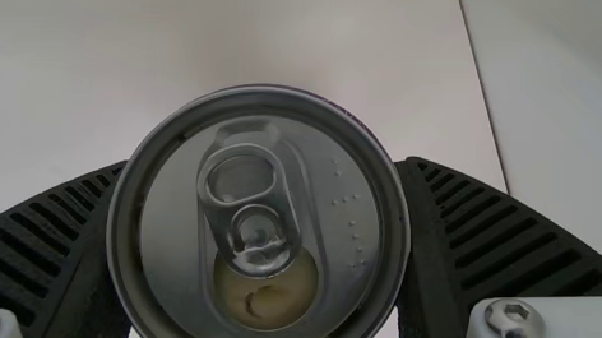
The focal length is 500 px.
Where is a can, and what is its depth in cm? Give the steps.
Pixel: (259, 237)
Edge pixels: (107, 237), (408, 237)
Size in pixels = 408 - 107 = 301 px
Real size ≈ 5.3 cm
Depth = focal length · real size / size in pixels = 500 · 5.3 / 301 = 8.8 cm
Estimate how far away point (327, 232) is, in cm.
8.9
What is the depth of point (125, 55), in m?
0.25
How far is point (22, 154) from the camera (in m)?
0.25
